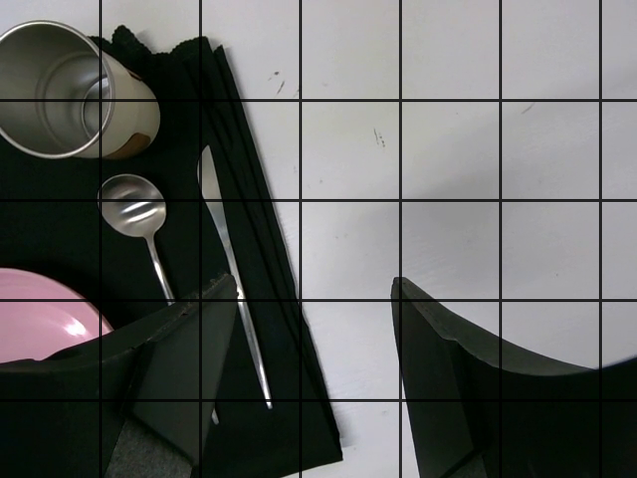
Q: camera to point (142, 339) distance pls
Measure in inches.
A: 3.4 in
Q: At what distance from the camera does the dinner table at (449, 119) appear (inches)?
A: 12.2 in
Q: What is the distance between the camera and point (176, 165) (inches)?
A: 12.2 in
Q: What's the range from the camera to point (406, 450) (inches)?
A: 12.7 in
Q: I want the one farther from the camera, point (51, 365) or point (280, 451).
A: point (280, 451)
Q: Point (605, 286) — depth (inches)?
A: 12.4 in
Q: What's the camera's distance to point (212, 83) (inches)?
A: 12.0 in
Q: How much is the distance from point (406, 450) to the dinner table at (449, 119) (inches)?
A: 10.7 in
